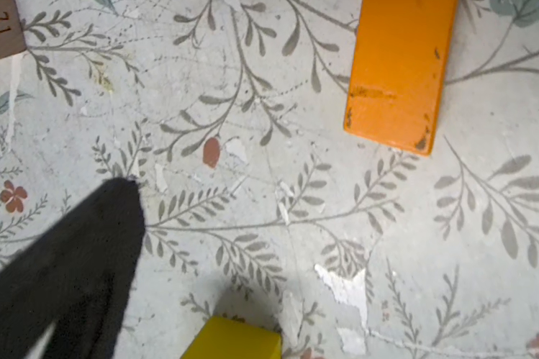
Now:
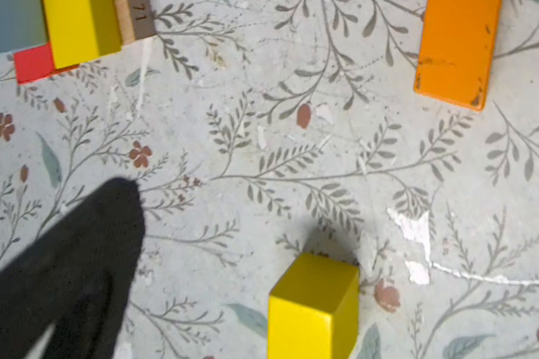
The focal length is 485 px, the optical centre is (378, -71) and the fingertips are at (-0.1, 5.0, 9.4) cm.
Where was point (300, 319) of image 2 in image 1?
out of view
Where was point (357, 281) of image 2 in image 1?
[279, 350]
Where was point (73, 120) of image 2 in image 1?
out of view
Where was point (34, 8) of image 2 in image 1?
out of view
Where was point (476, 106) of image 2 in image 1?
[422, 149]
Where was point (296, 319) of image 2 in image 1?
out of view
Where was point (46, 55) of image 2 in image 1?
out of view
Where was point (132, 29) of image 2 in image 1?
out of view
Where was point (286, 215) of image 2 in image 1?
[193, 271]
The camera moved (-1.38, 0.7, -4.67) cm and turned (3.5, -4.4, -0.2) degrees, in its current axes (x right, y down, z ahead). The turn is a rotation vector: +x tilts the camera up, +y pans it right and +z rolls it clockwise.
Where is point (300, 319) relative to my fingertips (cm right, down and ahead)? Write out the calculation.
Match in image 1: out of view, so can't triangulate
Depth by eye ≈ 19.4 cm
Right of the camera ≈ -3.1 cm
Down from the camera ≈ 14.7 cm
Offset = (right, down, depth) − fingertips = (-3.1, 14.7, 19.4) − (-0.1, 5.0, 9.4) = (-3.0, 9.7, 10.0) cm
Between the fingers? no
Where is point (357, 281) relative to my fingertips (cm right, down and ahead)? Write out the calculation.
Match in image 1: (279, 350)
Lens distortion: small
With the camera's turn undone = (279, 350) rotated by (-3.5, 4.4, 0.2) degrees = (311, 398)
Disparity in y = 398 − 281 = 117 px
Pixels from centre = 398 − (-71) = 469 px
Depth = (focal length × move down − pixels from centre × move ahead) ÷ disparity = (485 × 0.7 − 469 × (-4.67)) ÷ 117 = (339.5 − (-2190.23)) ÷ 117 = 2529.73 ÷ 117 = 21.6 cm
Right of the camera ≈ -0.9 cm
Down from the camera ≈ 14.7 cm
Offset = (right, down, depth) − fingertips = (-0.9, 14.7, 21.6) − (-0.1, 5.0, 9.4) = (-0.8, 9.7, 12.2) cm
Between the fingers? no
